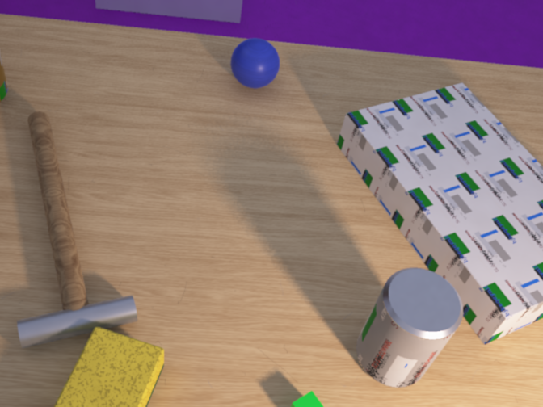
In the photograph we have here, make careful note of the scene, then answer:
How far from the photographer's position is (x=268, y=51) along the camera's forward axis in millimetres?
871

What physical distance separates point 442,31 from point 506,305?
2.016 meters

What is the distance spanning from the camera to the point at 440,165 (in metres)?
0.786

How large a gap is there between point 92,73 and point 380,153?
40.3 cm

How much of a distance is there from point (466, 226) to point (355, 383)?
0.215 m

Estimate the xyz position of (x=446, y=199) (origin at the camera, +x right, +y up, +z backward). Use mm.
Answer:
(198, 4, -752)

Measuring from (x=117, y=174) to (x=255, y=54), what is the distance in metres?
0.242

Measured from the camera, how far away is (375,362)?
0.639m

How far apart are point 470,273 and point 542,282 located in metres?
0.077

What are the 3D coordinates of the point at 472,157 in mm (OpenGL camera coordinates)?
(242, 55, -802)

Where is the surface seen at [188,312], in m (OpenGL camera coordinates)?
(-0.085, -0.112, -0.680)

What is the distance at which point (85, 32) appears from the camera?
3.087 feet

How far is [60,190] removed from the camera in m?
0.726

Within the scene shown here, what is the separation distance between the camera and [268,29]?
236.0cm

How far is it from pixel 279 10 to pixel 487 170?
1.801 m

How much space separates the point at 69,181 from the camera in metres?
0.766

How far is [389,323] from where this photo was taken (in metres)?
0.590

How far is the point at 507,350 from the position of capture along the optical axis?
70.4 cm
